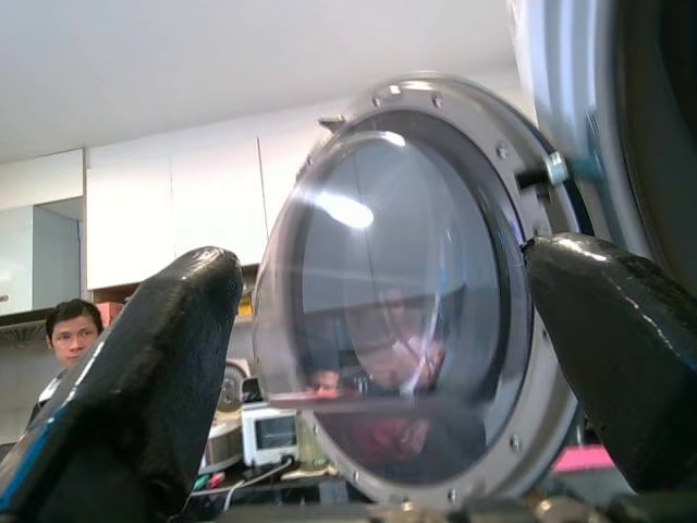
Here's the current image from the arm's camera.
Compute the depth of the surface at (x=138, y=331) in camera coordinates.
The surface at (x=138, y=331) sits about 6.4 centimetres away.
Give me the direct distance from the surface at (x=132, y=303) to the surface at (x=555, y=205).
30.0 centimetres or so.
Which one is less deep in the scene, the surface at (x=305, y=229) or the surface at (x=555, y=205)?
The surface at (x=555, y=205) is closer to the camera.
which is deeper the surface at (x=279, y=442) or the surface at (x=567, y=276)
Looks like the surface at (x=279, y=442).
